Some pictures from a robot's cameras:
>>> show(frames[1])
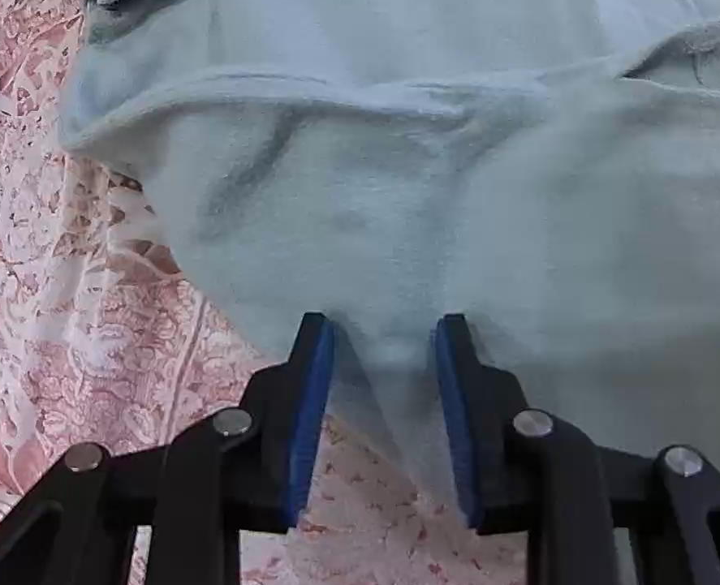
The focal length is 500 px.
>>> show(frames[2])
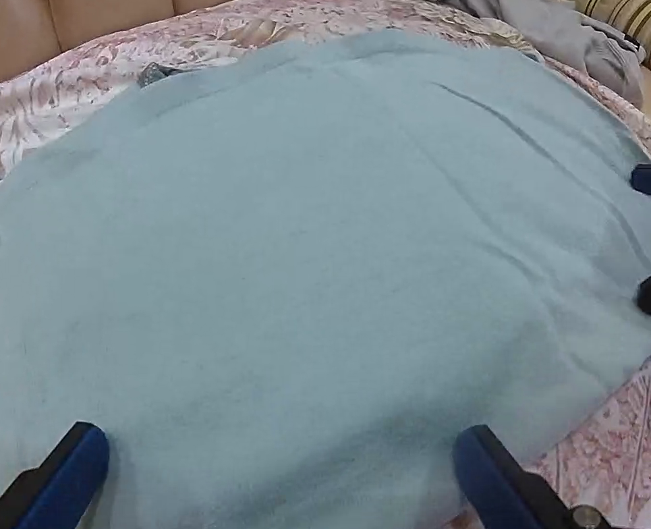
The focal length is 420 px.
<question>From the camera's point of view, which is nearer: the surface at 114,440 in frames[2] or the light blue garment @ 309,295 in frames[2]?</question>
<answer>That's the surface at 114,440 in frames[2].</answer>
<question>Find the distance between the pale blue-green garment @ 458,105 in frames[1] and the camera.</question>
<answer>About 12.3 centimetres.</answer>
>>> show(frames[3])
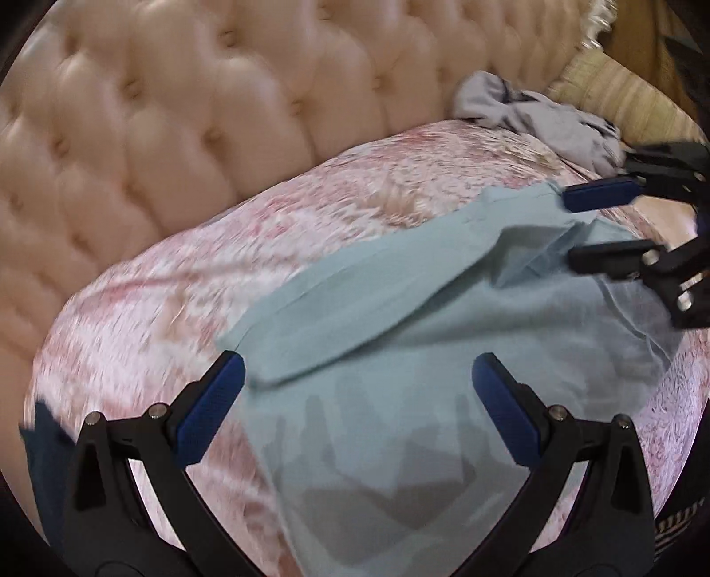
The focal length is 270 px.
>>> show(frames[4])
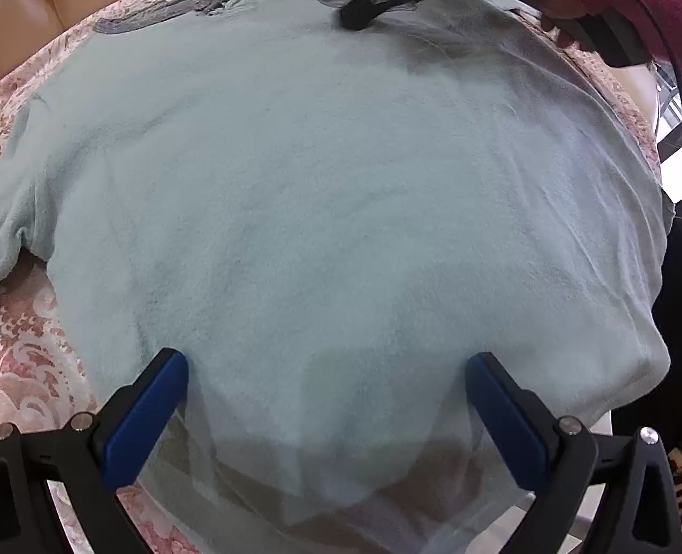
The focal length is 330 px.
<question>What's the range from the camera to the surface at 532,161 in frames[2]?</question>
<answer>It's about 17.9 centimetres away.</answer>
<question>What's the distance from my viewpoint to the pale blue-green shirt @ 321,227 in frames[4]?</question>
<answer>12.6 centimetres from the camera.</answer>
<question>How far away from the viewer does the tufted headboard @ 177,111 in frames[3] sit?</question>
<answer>Its depth is about 24.3 centimetres.</answer>
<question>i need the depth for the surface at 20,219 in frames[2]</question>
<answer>About 14.2 centimetres from the camera.</answer>
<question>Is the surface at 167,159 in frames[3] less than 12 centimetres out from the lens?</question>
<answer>no</answer>
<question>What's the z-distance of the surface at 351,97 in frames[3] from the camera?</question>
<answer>Close to 36.5 centimetres.</answer>
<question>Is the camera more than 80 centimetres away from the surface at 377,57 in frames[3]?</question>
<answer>no</answer>
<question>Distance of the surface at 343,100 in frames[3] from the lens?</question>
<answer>That's 36.2 centimetres.</answer>
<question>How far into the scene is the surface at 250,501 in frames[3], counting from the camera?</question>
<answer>13.1 centimetres or so.</answer>
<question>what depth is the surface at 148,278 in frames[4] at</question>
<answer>The surface at 148,278 in frames[4] sits about 12.3 centimetres away.</answer>
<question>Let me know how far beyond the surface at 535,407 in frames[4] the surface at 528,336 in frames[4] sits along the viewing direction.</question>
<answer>Estimated 3.9 centimetres.</answer>
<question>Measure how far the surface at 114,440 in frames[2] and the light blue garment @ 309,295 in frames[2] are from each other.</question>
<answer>My estimate is 7.0 centimetres.</answer>
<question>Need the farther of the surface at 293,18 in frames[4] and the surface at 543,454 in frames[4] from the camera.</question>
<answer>The surface at 293,18 in frames[4].</answer>
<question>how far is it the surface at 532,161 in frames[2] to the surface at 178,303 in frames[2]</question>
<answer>16.8 centimetres or so.</answer>
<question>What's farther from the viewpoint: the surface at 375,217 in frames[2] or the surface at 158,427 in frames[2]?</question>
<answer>The surface at 375,217 in frames[2] is the farther one.</answer>
